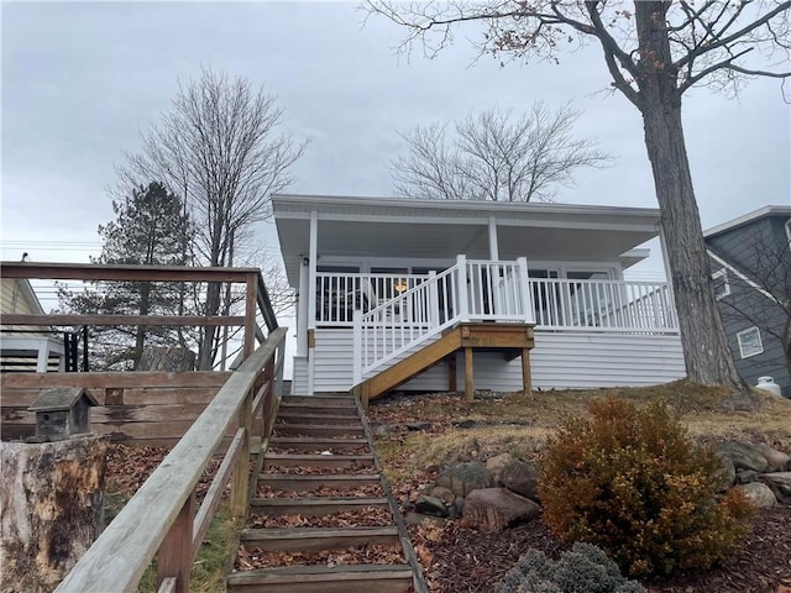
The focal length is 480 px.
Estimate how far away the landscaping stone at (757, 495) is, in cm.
360.5
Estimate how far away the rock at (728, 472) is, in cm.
385.0
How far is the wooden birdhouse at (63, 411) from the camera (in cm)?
222.9
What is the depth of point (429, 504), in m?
3.54
